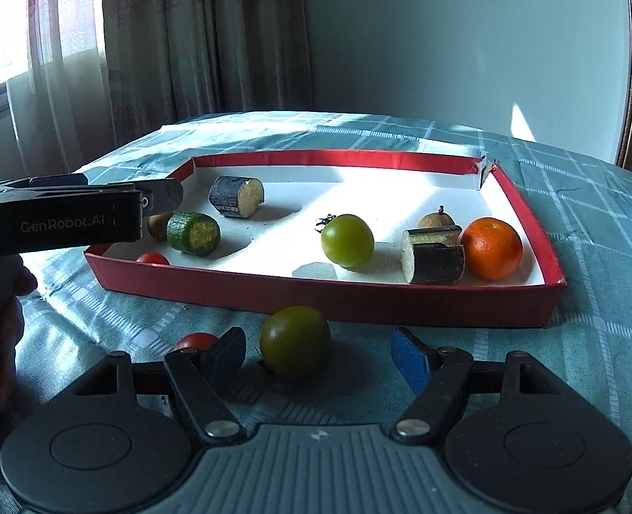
From the camera's viewpoint, the closer of the spot at <502, 271> and the spot at <268, 105> is the spot at <502, 271>.
From the viewpoint of this photo, the spot at <193, 384> is 3 inches away.
Between the spot at <474, 89> and the spot at <253, 366>, the one closer to the camera is the spot at <253, 366>.
From the viewpoint of this photo, the spot at <463, 104> is 37 inches away.
